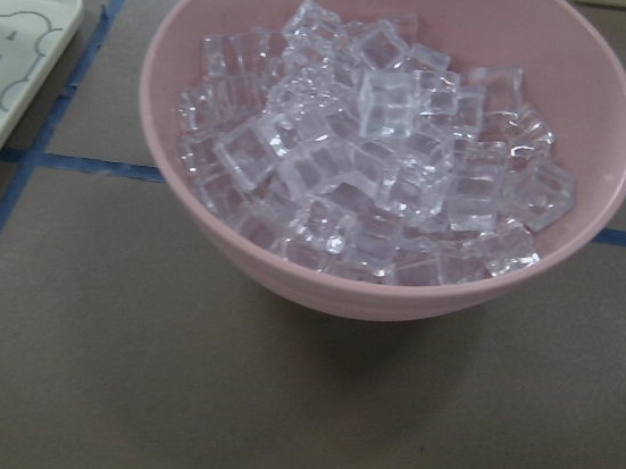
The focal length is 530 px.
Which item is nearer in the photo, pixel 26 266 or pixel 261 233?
pixel 261 233

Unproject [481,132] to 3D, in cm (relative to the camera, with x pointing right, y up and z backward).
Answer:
(8.4, 5.1, -26.3)

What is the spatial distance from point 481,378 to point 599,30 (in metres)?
0.293

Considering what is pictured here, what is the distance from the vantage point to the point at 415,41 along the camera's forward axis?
29.2 centimetres

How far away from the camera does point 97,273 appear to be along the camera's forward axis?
0.271 meters

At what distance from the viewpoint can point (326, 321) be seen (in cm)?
26.4

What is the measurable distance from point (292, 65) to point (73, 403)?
187mm

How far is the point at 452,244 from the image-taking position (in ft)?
0.763

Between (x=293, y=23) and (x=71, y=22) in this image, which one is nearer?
(x=293, y=23)

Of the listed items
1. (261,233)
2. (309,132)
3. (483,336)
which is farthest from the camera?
(483,336)

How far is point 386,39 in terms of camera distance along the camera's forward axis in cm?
26.9

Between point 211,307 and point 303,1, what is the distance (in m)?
0.166

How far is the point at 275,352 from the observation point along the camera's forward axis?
25.4cm

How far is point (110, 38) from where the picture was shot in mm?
362

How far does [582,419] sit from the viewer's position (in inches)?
9.68

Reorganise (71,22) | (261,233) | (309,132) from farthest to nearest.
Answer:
(71,22) → (309,132) → (261,233)

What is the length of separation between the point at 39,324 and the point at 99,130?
12.4 centimetres

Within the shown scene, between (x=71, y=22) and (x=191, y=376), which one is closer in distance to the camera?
(x=191, y=376)

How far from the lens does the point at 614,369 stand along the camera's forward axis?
259 mm

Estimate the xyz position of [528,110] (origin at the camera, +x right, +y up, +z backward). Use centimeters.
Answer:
(10.8, 6.2, -26.3)

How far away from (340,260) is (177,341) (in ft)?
0.305

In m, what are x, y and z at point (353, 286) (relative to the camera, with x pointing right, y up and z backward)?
(0.013, -0.017, -0.169)

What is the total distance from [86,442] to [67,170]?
153 mm
